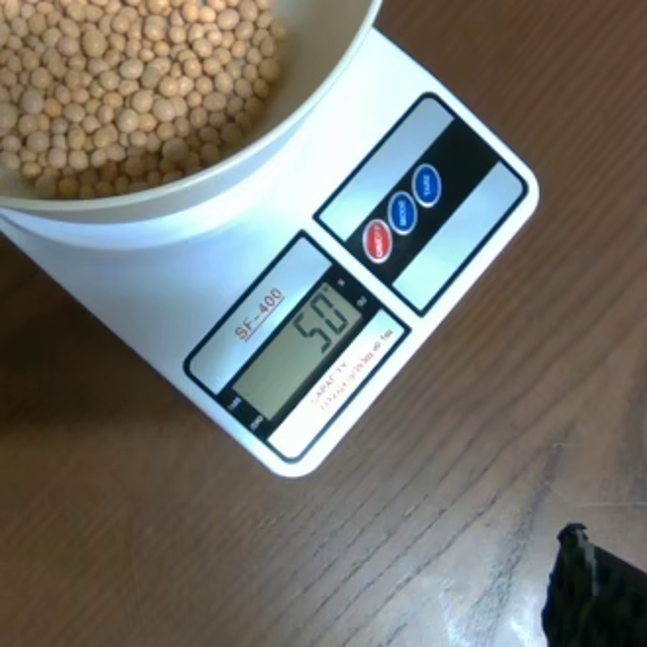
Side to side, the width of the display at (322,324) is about 1.9cm.
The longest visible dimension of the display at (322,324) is 5.3cm.
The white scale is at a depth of 23.8cm.
